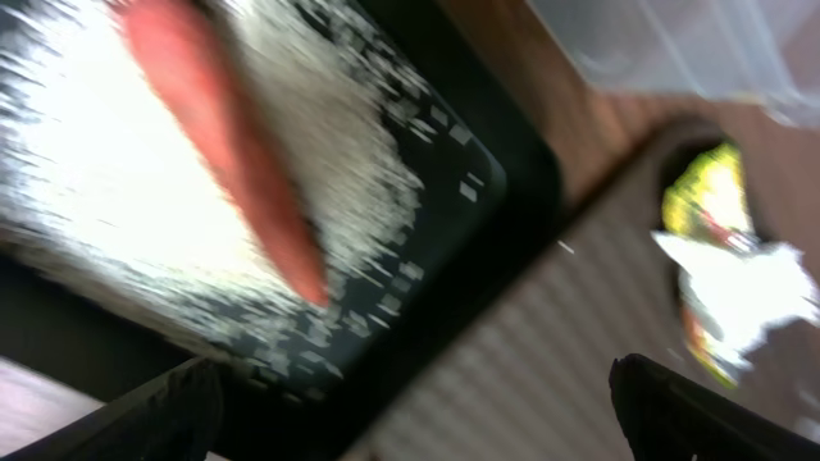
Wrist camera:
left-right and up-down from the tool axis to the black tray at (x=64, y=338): 13.0 cm to the left, then 3.2 cm down
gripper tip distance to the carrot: 12.6 cm
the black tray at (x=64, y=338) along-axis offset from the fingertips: 5.0 cm
